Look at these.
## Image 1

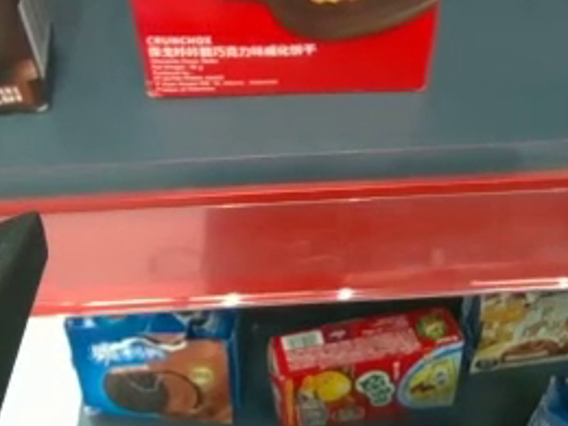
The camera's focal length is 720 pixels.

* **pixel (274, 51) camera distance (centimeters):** 22.2
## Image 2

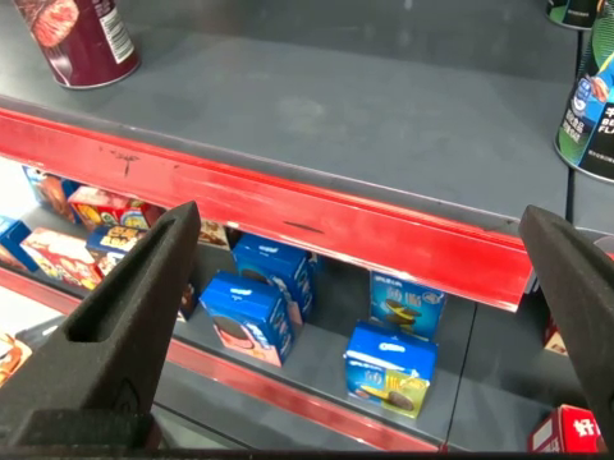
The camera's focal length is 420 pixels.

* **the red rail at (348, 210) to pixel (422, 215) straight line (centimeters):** 4.2
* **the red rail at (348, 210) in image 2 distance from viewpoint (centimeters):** 23.8
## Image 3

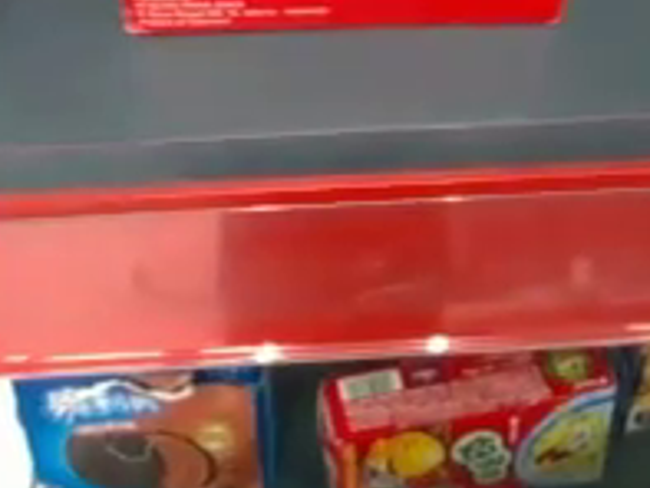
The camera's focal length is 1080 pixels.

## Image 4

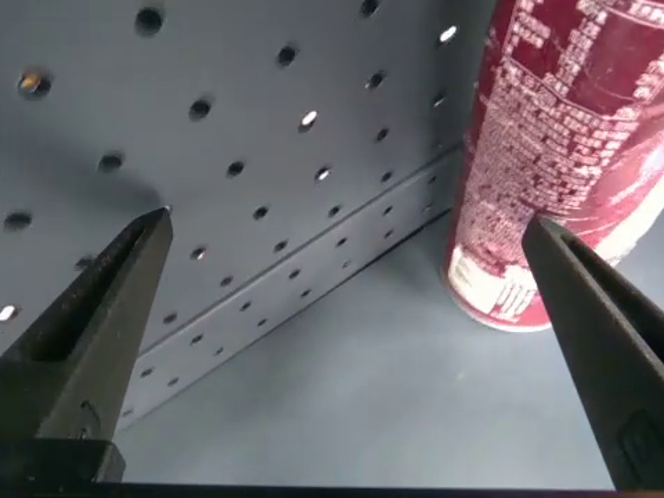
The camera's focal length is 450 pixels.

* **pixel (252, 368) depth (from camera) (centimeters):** 22.1
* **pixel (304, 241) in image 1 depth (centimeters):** 21.4
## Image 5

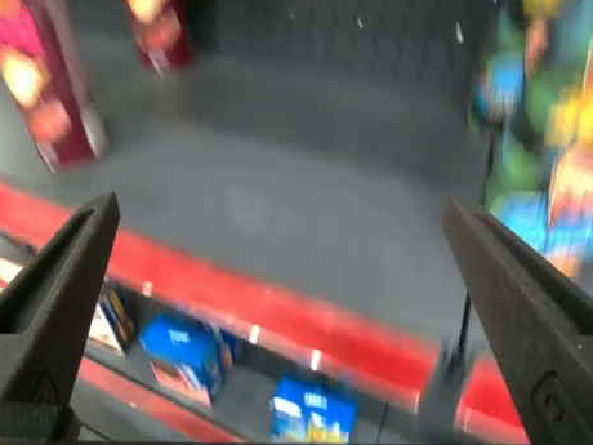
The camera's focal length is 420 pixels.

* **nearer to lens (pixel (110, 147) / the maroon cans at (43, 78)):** maroon cans at (43, 78)
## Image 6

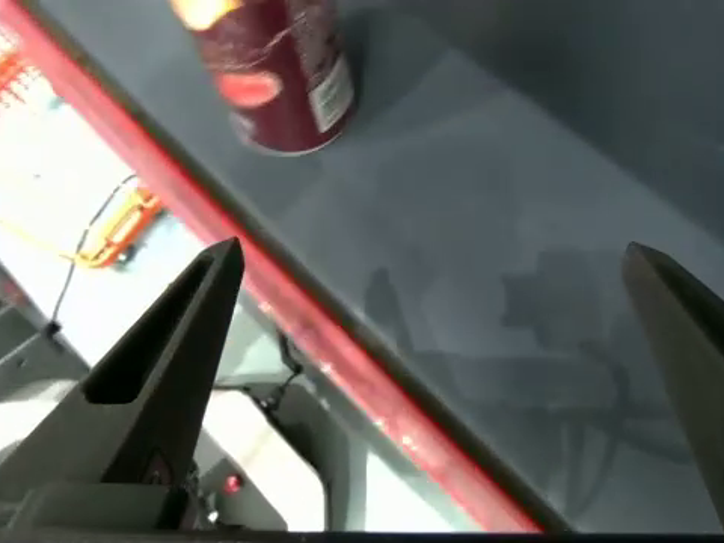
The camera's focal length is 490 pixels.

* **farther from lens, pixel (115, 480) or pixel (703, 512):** pixel (703, 512)
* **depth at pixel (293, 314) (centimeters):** 25.5
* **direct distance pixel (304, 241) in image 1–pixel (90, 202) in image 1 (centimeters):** 6.4
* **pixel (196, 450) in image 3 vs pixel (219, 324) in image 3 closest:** pixel (219, 324) in image 3
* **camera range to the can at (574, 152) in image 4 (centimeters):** 12.3
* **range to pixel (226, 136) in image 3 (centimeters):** 20.4
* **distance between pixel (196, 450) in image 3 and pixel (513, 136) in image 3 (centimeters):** 35.3
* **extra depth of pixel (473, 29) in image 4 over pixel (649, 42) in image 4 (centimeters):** 5.7
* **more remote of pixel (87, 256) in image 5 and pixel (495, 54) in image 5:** pixel (495, 54) in image 5
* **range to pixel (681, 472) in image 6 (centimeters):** 19.8
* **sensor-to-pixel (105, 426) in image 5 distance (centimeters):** 76.7
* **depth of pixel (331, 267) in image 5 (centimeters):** 30.6
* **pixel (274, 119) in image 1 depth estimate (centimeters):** 22.5
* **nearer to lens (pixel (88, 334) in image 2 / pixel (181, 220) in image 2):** pixel (88, 334) in image 2
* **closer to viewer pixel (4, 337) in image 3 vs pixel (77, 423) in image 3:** pixel (4, 337) in image 3
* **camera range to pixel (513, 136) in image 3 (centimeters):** 20.6
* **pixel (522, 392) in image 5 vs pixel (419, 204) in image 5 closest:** pixel (522, 392) in image 5
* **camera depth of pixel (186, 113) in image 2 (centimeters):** 30.8
